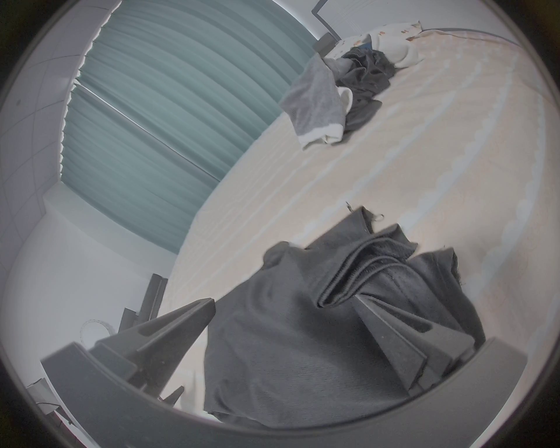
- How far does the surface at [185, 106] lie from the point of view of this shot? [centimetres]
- About 103 cm.
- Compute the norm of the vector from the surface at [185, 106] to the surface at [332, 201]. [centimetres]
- About 166 cm.
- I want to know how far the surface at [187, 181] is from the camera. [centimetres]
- The depth is 155 cm.
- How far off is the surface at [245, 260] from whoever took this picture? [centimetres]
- Depth: 28 cm.
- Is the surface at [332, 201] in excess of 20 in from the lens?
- No.
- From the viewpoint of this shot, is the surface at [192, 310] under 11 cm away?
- Yes.
